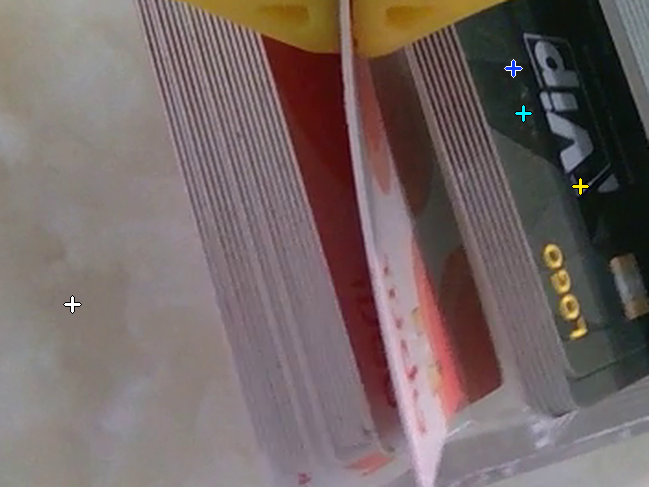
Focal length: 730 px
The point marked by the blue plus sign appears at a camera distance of 0.112 m.
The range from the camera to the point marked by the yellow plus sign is 0.115 m.
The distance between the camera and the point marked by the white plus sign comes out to 0.188 m.
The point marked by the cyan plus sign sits 0.111 m from the camera.
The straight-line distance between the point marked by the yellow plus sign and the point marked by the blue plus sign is 0.021 m.
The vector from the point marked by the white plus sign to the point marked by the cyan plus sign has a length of 0.127 m.
